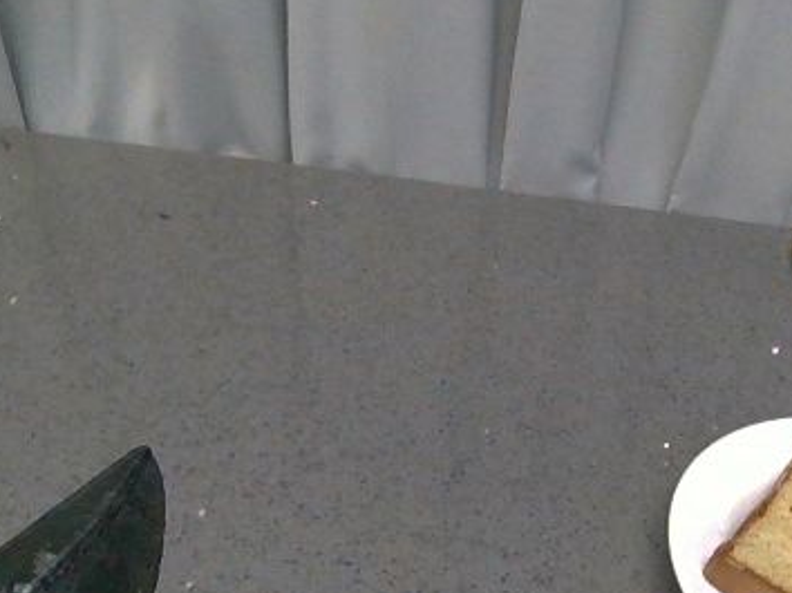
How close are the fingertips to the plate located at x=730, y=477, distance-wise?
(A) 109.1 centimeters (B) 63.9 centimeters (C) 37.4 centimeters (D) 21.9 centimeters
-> (C)
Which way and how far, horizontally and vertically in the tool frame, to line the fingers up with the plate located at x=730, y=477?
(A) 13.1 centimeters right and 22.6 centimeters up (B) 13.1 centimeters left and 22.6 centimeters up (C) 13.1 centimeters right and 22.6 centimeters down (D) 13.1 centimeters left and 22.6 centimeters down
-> (C)
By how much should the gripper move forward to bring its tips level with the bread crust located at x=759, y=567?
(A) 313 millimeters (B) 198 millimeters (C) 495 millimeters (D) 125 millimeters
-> (B)
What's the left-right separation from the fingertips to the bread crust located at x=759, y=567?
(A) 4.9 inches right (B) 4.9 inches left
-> (A)
